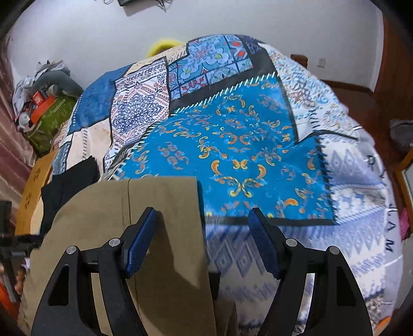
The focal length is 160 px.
Question: Which one is deeper in the image, the khaki pants @ <160, 207> or the bedspread @ <245, 145>?
[A] the khaki pants [B] the bedspread
Answer: B

Question: Who's closer to the camera, the point at <196, 183> or the point at <274, 269>?
[A] the point at <196, 183> [B] the point at <274, 269>
Answer: B

Question: If you measured straight from the point at <118, 62> to the bedspread @ <245, 145> with a ruler, what would you get?
[A] 0.69m [B] 1.33m
Answer: B

Question: Do you think the point at <116, 133> or the point at <194, 195> is closer to the camera?
[A] the point at <194, 195> [B] the point at <116, 133>
Answer: A

Question: For the log: distance between the khaki pants @ <160, 207> and the point at <194, 195>?
[A] 0.03m [B] 0.07m [C] 0.10m [D] 0.04m
Answer: A

Question: Depth to the point at <84, 227>, please.
[A] 0.07m [B] 0.20m [C] 0.35m [D] 0.11m
Answer: D

